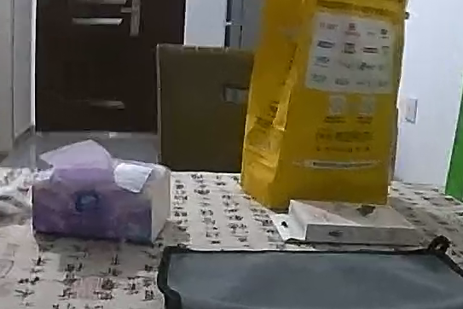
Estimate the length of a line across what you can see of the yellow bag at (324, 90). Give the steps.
Physical size ≈ 19.2 cm
Edges: (250, 83), (396, 97)
Size in the image = √((396 - 250)² + (97 - 83)²) = 147 px
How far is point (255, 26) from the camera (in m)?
3.203
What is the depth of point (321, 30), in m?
0.715
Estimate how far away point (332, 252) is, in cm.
63.0
